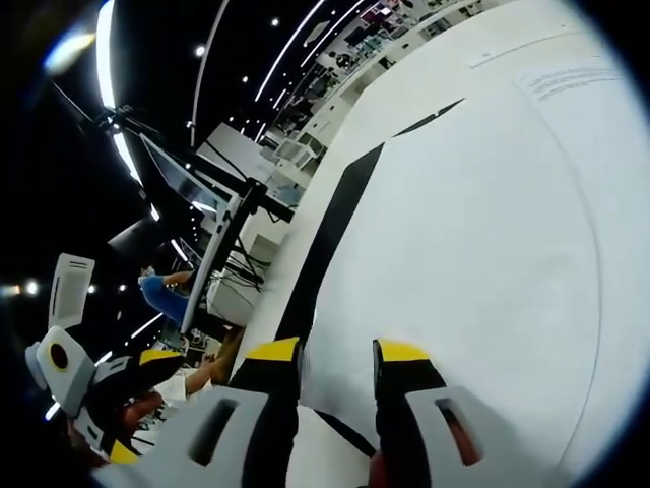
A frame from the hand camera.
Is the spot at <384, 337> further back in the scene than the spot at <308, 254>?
no
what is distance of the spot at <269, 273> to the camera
41.8 cm
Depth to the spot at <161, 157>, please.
27.7 cm
